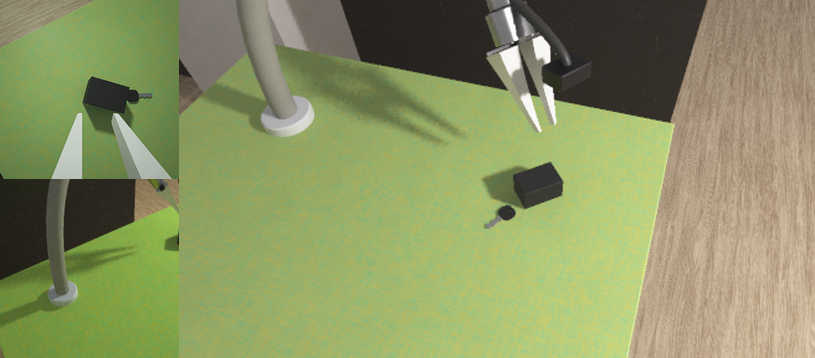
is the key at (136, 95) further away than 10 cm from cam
yes

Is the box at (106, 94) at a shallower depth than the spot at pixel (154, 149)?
yes

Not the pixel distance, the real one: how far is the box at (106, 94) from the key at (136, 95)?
7.8 cm

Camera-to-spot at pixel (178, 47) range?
23.1 cm

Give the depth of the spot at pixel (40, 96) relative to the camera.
17.0 cm

